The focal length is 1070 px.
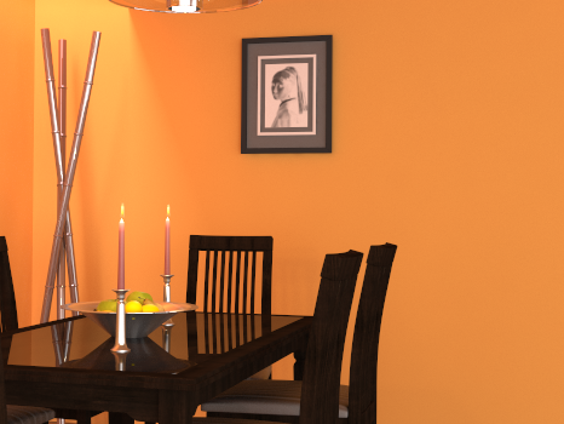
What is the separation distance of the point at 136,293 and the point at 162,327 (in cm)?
18

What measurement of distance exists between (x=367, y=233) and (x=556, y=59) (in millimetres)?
937

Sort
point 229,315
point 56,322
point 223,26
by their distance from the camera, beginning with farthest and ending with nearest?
point 223,26 > point 229,315 > point 56,322

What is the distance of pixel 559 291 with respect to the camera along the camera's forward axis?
3.97m

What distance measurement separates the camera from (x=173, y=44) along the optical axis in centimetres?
431

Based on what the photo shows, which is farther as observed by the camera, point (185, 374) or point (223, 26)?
point (223, 26)

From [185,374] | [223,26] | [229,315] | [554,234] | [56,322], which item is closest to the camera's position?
[185,374]

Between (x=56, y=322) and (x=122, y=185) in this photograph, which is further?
(x=122, y=185)

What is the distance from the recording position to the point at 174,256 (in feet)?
14.1

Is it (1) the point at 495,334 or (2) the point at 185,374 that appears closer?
(2) the point at 185,374

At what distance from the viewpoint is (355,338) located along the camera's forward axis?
2.68 metres

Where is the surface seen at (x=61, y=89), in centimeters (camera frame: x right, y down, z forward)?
(-88, -49, 424)

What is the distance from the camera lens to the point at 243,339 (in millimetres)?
2568

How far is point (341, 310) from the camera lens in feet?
7.60

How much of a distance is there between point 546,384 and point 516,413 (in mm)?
153

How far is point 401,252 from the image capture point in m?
4.10

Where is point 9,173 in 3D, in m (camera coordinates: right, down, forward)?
(-1.10, -0.15, 4.25)

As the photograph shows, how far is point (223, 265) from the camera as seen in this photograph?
11.7ft

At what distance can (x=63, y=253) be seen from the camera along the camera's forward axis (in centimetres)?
413

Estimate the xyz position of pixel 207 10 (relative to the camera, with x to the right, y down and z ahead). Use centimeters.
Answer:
(-22, -59, 313)

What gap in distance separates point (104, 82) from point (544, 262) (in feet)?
6.13

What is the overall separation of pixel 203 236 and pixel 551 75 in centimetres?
143

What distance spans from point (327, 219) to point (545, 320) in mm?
879
